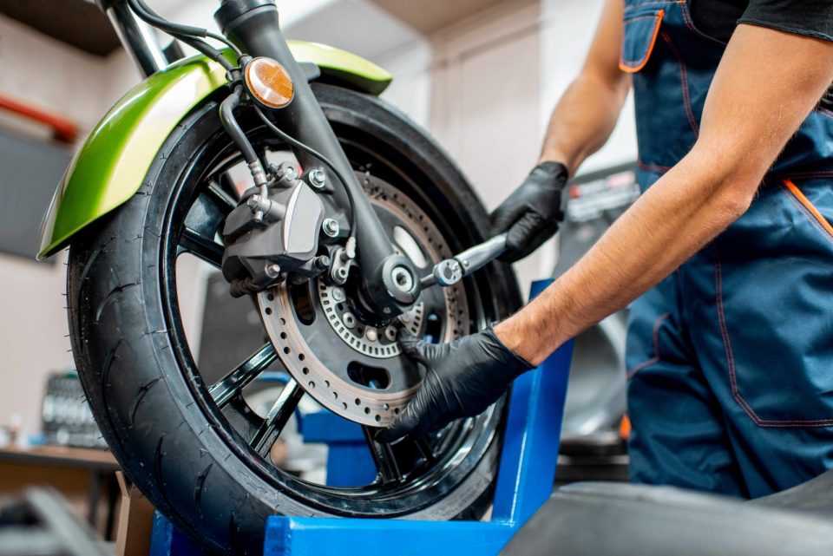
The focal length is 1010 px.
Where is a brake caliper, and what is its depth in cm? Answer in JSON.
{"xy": [274, 235], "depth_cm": 99.0}
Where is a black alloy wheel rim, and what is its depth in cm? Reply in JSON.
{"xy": [200, 240], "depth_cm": 107.4}
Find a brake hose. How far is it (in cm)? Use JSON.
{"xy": [320, 158], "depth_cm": 105.8}
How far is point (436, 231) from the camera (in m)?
1.27
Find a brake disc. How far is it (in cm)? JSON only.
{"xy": [357, 341], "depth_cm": 109.9}
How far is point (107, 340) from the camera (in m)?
0.92
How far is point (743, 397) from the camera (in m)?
1.18
